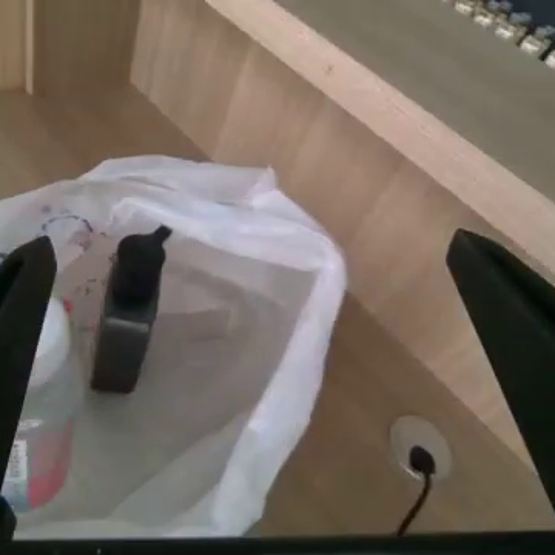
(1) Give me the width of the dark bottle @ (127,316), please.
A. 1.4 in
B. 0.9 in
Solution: A
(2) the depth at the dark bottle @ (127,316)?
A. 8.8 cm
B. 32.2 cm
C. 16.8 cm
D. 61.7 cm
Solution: B
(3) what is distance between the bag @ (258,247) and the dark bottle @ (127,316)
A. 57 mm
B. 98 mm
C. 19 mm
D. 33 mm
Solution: B
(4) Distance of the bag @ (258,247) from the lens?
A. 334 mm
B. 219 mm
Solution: A
